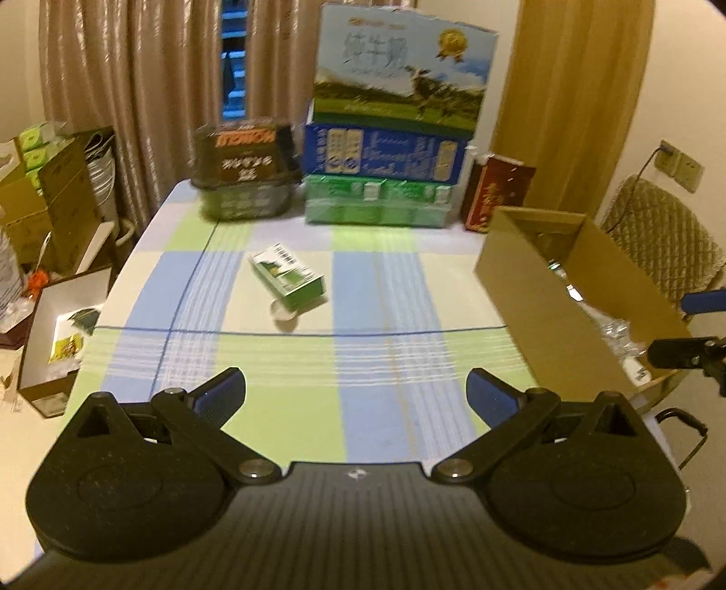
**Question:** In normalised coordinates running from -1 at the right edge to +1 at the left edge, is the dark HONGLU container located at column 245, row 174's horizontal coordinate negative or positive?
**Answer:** Positive.

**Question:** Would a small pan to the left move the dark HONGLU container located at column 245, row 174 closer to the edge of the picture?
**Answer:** No.

